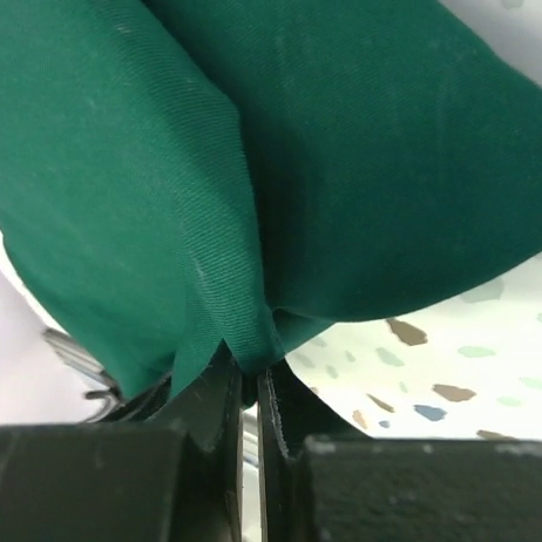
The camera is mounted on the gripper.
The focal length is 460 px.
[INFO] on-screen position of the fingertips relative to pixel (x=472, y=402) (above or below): above
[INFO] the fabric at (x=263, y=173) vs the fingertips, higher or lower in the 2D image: higher
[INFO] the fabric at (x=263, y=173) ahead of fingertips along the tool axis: 3.5 cm
